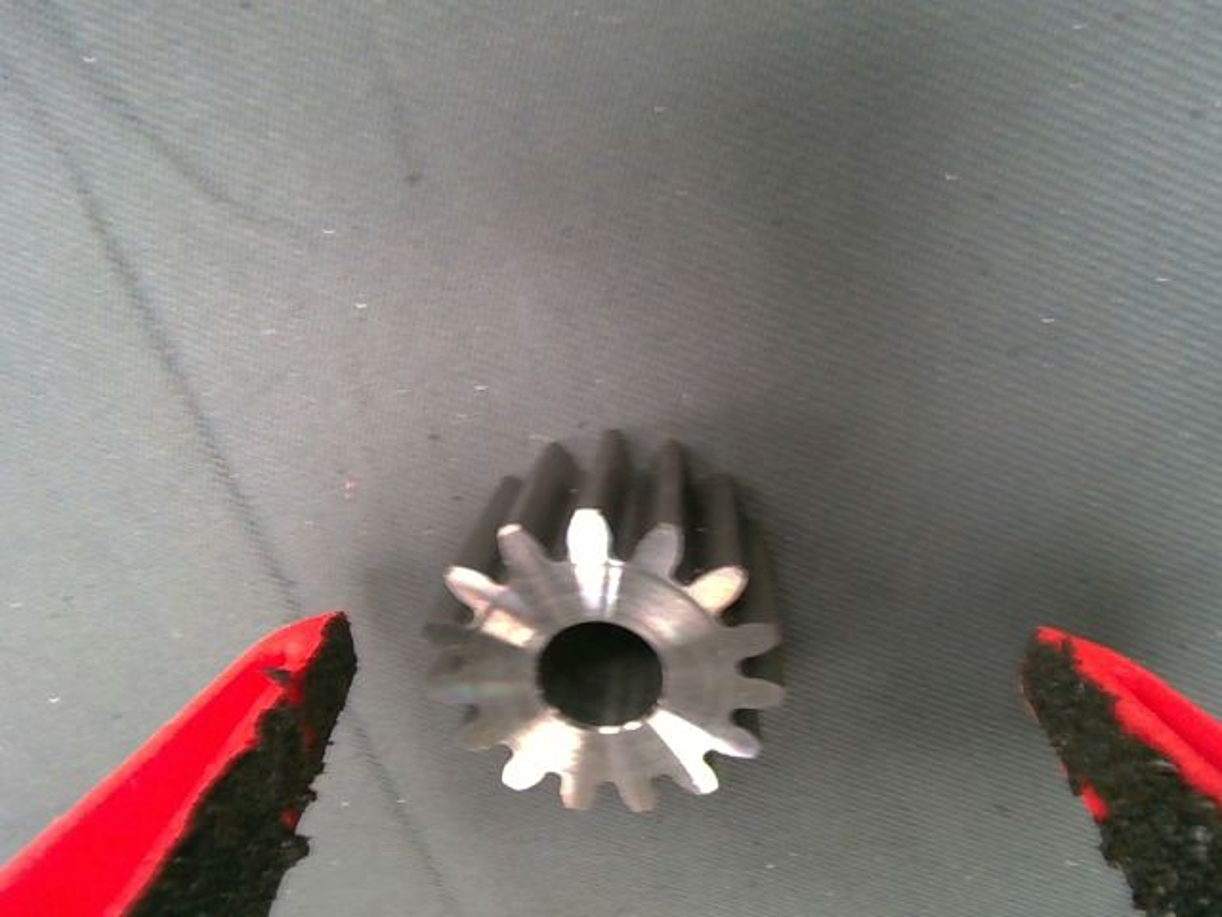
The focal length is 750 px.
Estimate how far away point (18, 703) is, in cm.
13.3
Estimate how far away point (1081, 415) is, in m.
0.096
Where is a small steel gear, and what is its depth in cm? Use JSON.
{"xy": [617, 669], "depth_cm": 8.8}
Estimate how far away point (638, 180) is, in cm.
8.9
